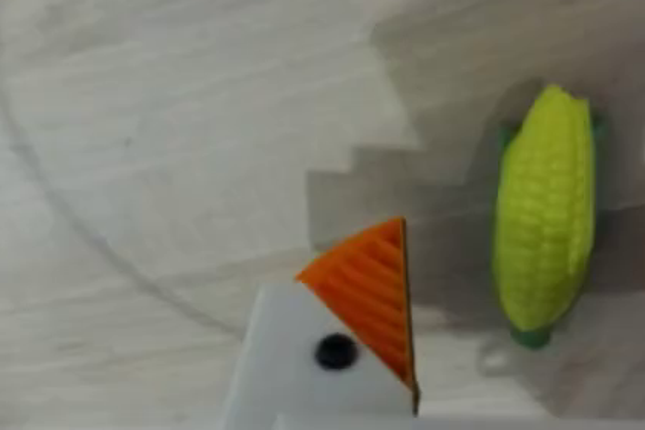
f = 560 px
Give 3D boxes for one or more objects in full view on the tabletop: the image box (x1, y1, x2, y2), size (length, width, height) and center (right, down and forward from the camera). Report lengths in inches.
1. yellow toy corn: [493, 86, 596, 347]; [3.6, 1.2, 1.3]; [3.0, 0.1, 7.3] in

